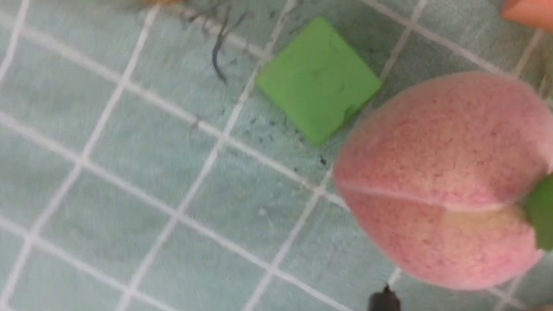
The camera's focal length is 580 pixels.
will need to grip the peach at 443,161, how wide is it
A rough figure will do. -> About 7 centimeters
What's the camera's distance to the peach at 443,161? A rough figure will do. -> About 18 centimeters
